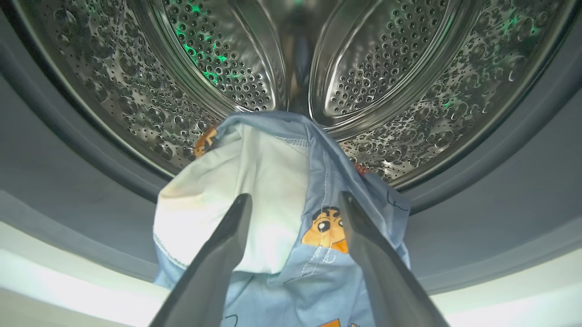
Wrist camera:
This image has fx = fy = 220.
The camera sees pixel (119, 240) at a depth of 5.4 in.
